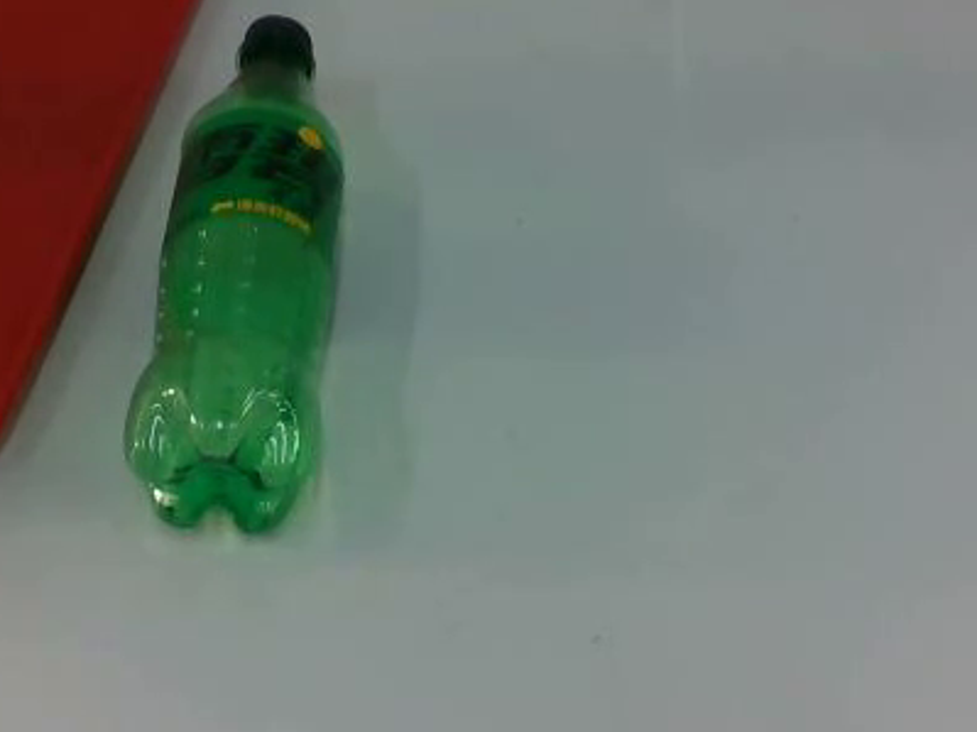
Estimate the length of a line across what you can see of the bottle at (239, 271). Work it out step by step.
Real size ≈ 5.8 cm
Edges: (162, 265), (331, 280)
Apparent size = √((331 − 162)² + (280 − 265)²) = 170 px
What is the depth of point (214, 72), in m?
0.66
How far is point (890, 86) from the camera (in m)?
0.64
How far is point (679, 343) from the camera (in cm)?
54.5
